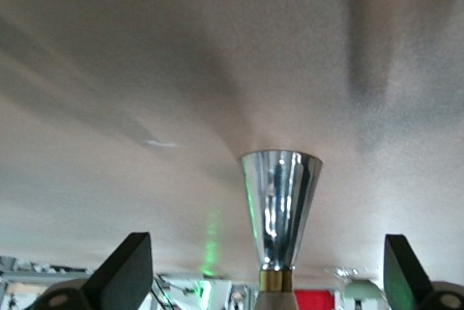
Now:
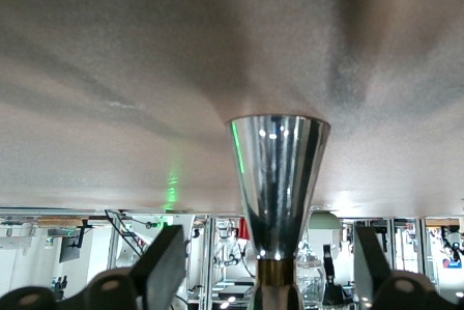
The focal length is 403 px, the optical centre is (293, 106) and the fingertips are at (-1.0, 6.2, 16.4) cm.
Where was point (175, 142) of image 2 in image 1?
[204, 182]
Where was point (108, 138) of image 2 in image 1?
[144, 177]
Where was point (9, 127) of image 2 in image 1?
[59, 163]
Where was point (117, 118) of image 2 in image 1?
[150, 155]
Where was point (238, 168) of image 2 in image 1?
[246, 197]
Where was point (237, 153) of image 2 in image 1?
[245, 184]
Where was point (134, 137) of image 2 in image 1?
[168, 176]
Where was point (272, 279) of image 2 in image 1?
[271, 286]
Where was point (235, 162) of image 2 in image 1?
[244, 192]
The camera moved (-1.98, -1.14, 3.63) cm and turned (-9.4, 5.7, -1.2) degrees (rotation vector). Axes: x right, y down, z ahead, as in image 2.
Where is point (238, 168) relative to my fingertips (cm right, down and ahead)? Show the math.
Same point in image 1: (246, 197)
Lens distortion: small
Without the rotation = (246, 197) rotated by (9.4, -5.7, 1.2) degrees = (205, 129)
Shift in y = 129 - 168 = -39 px
Pixels from centre = 129 - 106 = 23 px
Depth = (focal length * move down - pixels from centre * move ahead) / shift = (403 * (-1.14) - 23 * 3.63) / (-39) = (-459.42 - 83.49) / (-39) = -542.91 / (-39) = 13.9 cm
Right of the camera = (x - centre x) * depth / focal length = (238 - 293) * 13.9 / 403 = -1.9 cm
Down from the camera = (y - centre y) * depth / focal length = (168 - 106) * 13.9 / 403 = 2.1 cm
Offset = (right, down, depth) - fingertips = (-1.9, 2.1, 13.9) - (-1.0, 6.2, 16.4) = (-0.9, -4.1, -2.5) cm
Between the fingers? no
